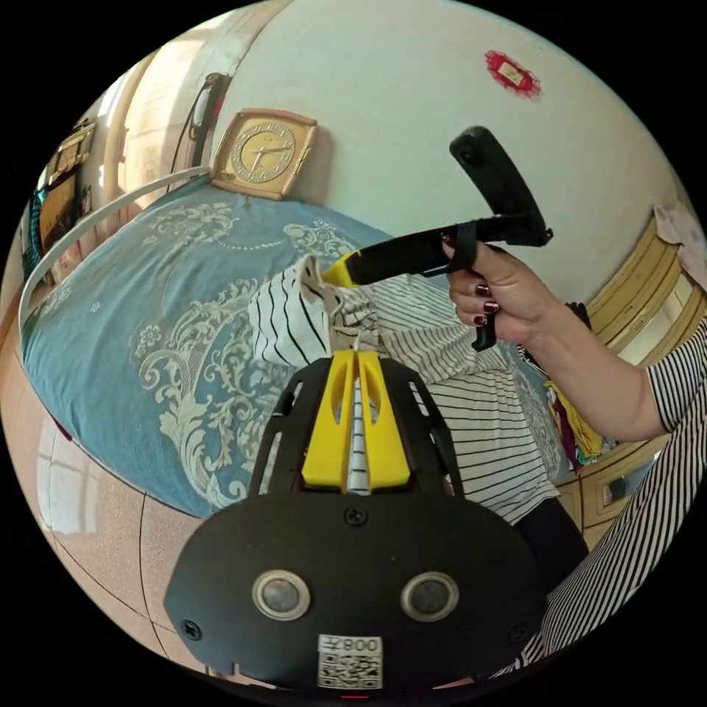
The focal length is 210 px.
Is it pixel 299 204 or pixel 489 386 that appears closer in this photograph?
pixel 489 386

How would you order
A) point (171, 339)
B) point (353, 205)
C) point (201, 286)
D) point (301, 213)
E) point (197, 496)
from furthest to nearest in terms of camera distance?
point (353, 205) > point (301, 213) > point (201, 286) > point (171, 339) > point (197, 496)

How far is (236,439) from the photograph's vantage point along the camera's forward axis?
10.51 inches

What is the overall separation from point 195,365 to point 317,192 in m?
1.062

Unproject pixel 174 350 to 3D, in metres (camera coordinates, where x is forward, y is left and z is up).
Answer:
(0.288, 0.328, 0.017)

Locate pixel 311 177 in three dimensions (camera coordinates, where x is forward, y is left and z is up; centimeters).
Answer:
(80.2, 22.3, 93.1)

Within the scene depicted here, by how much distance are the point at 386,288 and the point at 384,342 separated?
0.269m

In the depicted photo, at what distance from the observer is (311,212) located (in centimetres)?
82.0

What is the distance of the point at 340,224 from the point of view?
2.797 ft

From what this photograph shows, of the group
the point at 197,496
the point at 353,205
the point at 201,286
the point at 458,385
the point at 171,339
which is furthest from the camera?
the point at 353,205

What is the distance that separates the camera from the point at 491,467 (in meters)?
0.419

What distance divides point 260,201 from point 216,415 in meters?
0.967

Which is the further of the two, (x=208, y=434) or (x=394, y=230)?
(x=394, y=230)

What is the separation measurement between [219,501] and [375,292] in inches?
25.47

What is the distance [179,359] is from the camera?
0.932 feet

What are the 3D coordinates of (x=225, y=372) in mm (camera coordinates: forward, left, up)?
(315, 223, -21)

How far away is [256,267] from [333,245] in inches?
13.40

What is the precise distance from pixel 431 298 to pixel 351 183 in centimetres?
73.3

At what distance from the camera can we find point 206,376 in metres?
0.295

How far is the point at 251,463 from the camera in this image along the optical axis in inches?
9.73

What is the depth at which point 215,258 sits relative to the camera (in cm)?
44.8

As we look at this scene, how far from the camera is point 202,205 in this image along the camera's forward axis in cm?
56.4

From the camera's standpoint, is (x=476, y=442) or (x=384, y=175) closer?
(x=476, y=442)
